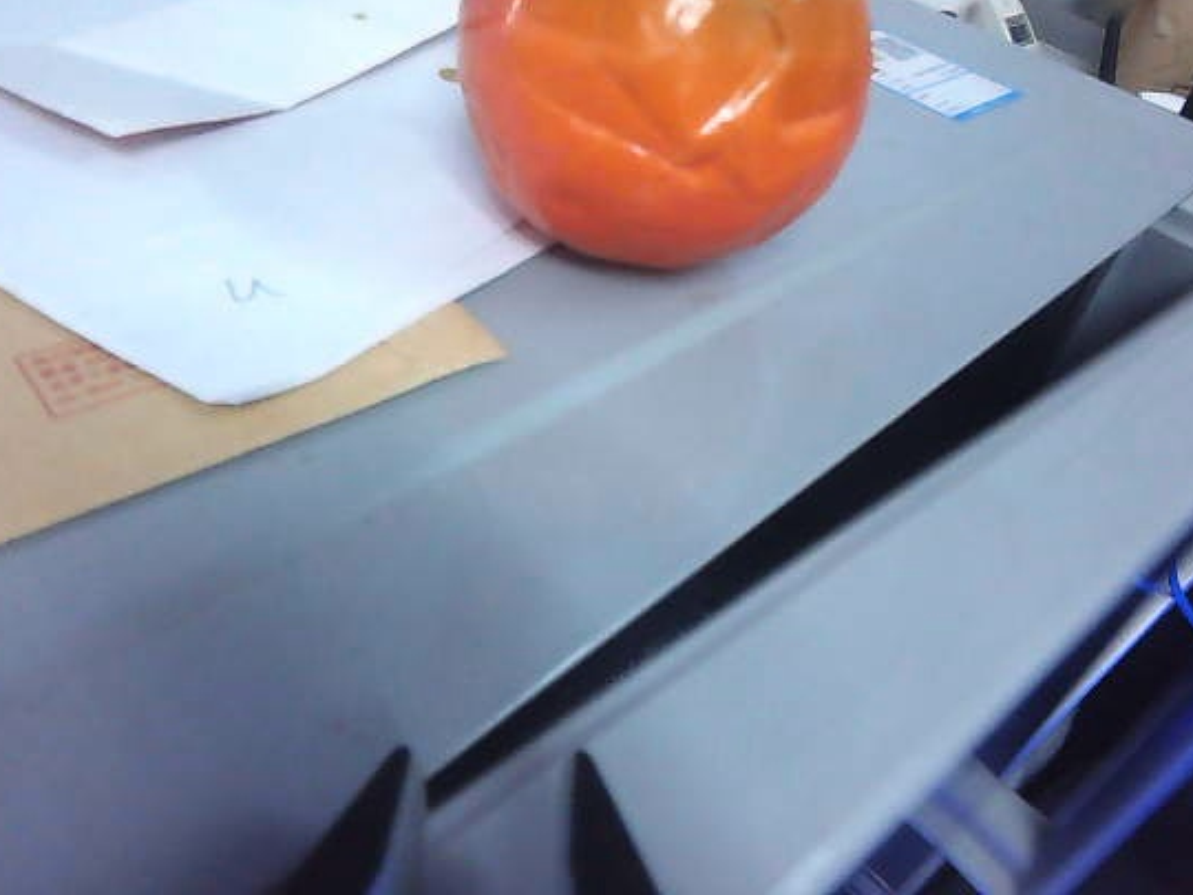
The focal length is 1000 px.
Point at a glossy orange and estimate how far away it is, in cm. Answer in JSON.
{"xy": [663, 45], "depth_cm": 15.4}
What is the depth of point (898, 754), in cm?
12.3
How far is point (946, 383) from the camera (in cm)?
19.4
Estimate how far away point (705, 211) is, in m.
0.17
